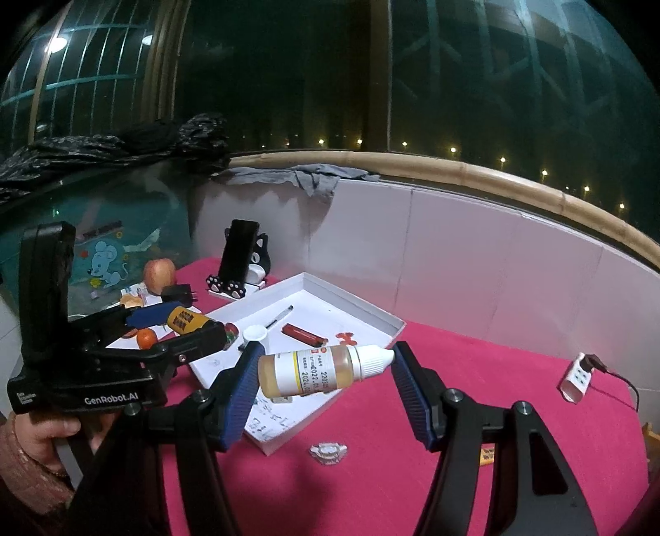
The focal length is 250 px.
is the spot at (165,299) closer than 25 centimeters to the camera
no
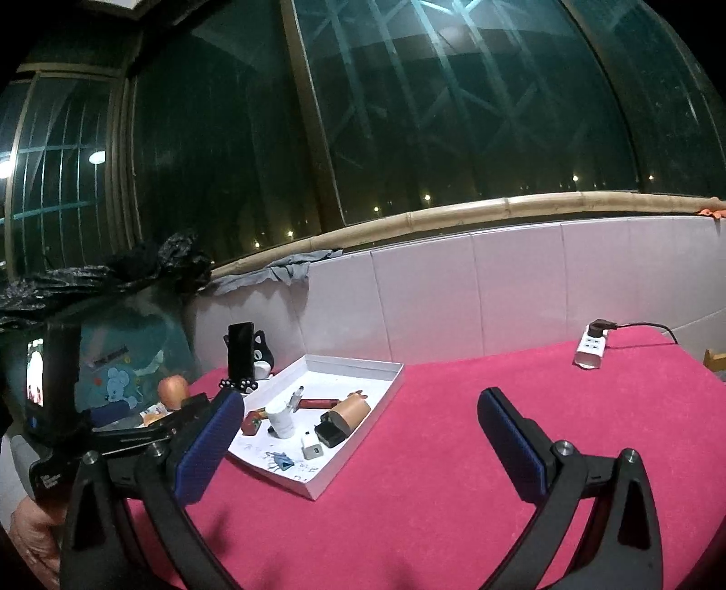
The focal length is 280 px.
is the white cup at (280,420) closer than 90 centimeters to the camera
yes
